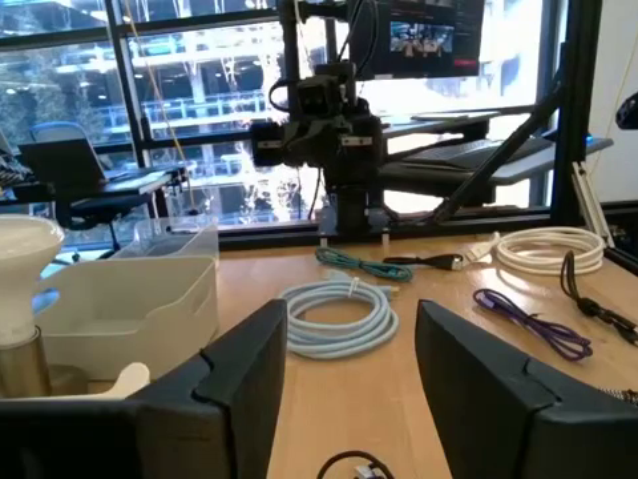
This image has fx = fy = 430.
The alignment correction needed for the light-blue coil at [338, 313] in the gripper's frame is 0.9 in to the right and 8.0 in down.
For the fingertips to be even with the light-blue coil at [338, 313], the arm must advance 14.5 in.
